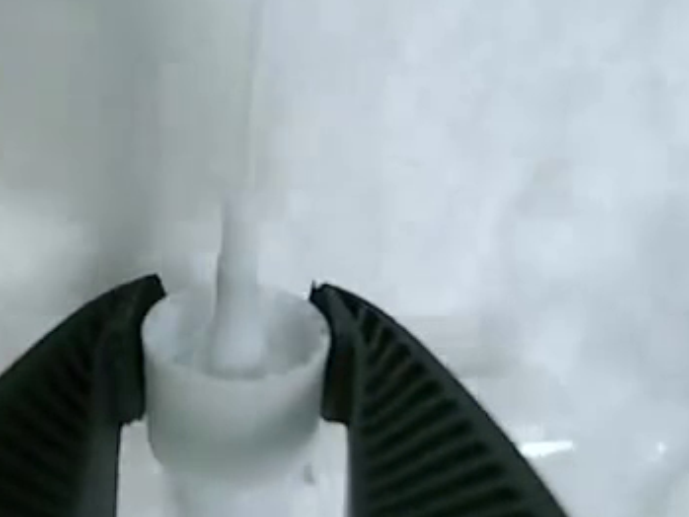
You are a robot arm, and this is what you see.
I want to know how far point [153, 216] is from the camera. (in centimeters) 14.9
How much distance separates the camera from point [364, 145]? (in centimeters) 14.7
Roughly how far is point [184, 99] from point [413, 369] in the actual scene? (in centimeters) 5.8
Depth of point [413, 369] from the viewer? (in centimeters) 11.9
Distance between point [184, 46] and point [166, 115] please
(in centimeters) 1.2
